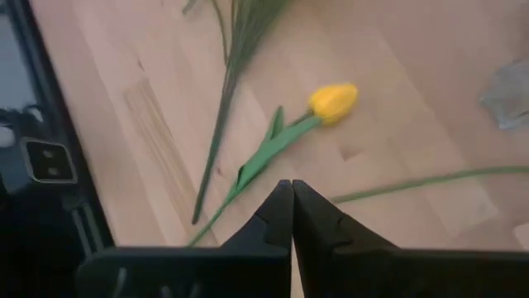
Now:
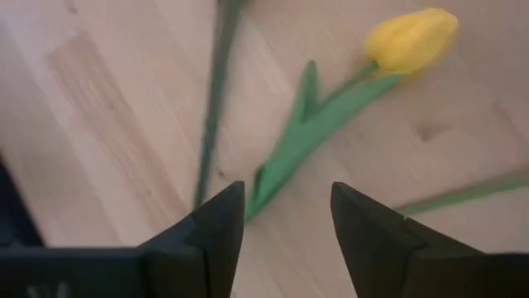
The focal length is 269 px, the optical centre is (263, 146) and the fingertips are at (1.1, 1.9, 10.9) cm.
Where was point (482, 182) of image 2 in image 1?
[380, 185]
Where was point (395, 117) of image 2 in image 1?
[328, 141]
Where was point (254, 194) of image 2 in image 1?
[238, 183]
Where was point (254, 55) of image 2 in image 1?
[246, 101]
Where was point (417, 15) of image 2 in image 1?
[334, 85]
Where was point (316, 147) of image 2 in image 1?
[278, 156]
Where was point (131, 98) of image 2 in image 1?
[169, 121]
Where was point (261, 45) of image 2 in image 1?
[251, 95]
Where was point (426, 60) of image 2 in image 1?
[338, 111]
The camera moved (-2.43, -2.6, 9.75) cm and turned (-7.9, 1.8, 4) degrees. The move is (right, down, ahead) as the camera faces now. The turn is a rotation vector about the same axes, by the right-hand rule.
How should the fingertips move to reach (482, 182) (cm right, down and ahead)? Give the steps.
In image 1: (380, 185)
Lens distortion: small
Corrected for the turn = (380, 185) rotated by (7.9, -1.8, -4) degrees = (370, 140)
Parallax in x = 370 - 482 = -112 px
Pixels from centre = 370 - 263 = 107 px
Depth = (focal length * move right - pixels from centre * move ahead) / parallax = (269 * (-2.43) - 107 * 9.75) / (-112) = (-653.67 - 1043.25) / (-112) = -1696.92 / (-112) = 15.2 cm
Right of the camera ~ 12.6 cm
Down from the camera ~ 2.0 cm
Offset = (right, down, depth) - fingertips = (12.6, 2.0, 15.2) - (1.1, 1.9, 10.9) = (11.5, 0.1, 4.3) cm
If I closed now, would that point be between the fingertips? no
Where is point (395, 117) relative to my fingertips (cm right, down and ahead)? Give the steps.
In image 1: (328, 141)
Lens distortion: small
Corrected for the turn = (328, 141) rotated by (7.9, -1.8, -4) degrees = (318, 99)
Parallax in x = 318 - 395 = -77 px
Pixels from centre = 318 - 263 = 55 px
Depth = (focal length * move right - pixels from centre * move ahead) / parallax = (269 * (-2.43) - 55 * 9.75) / (-77) = (-653.67 - 536.25) / (-77) = -1189.92 / (-77) = 15.5 cm
Right of the camera = (x - centre x) * depth / focal length = (395 - 263) * 15.5 / 269 = 7.6 cm
Down from the camera = (y - centre y) * depth / focal length = (117 - 146) * 15.5 / 269 = -1.7 cm
Offset = (right, down, depth) - fingertips = (7.6, -1.7, 15.5) - (1.1, 1.9, 10.9) = (6.5, -3.6, 4.6) cm
If I closed now, would that point be between the fingertips? no
